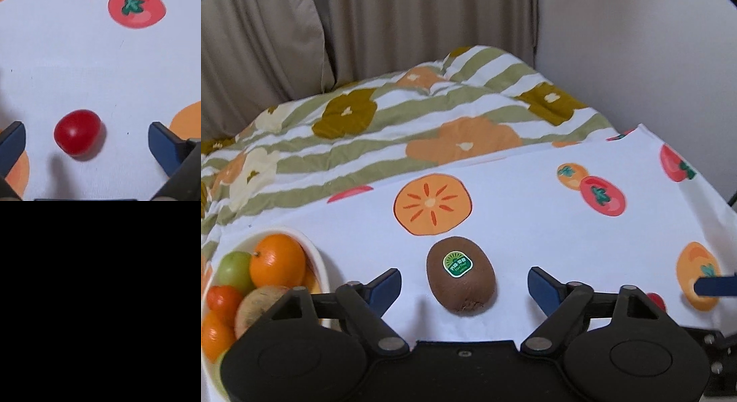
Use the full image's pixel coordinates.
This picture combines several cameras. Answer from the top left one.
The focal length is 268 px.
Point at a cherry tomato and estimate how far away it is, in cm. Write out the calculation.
Pixel: (78, 132)
Edges: (60, 148), (95, 113)
Apparent size = sqrt((95 - 60)^2 + (148 - 113)^2) = 49 px
True size ≈ 3.5 cm
Distance = focal length * true size / apparent size = 268 * 3.5 / 49 = 19.1 cm
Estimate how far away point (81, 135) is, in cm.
18.0
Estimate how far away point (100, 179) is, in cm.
17.9
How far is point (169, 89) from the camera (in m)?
0.212
